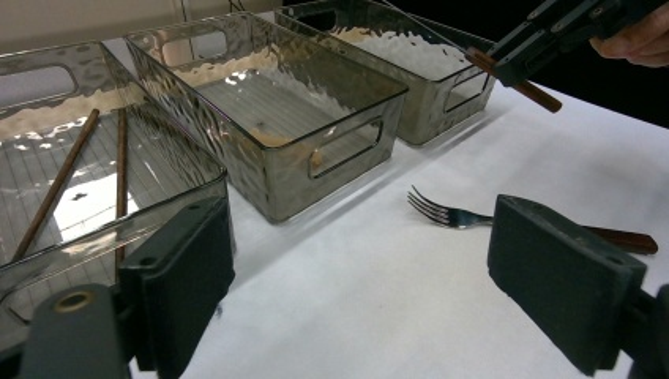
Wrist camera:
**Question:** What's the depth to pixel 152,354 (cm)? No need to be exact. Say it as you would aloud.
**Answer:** seven centimetres

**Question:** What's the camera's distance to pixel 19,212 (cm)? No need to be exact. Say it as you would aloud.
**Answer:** twenty-seven centimetres

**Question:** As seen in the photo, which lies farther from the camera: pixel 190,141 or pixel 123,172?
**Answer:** pixel 123,172

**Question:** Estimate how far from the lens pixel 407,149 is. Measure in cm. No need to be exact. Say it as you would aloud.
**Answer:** thirty-six centimetres

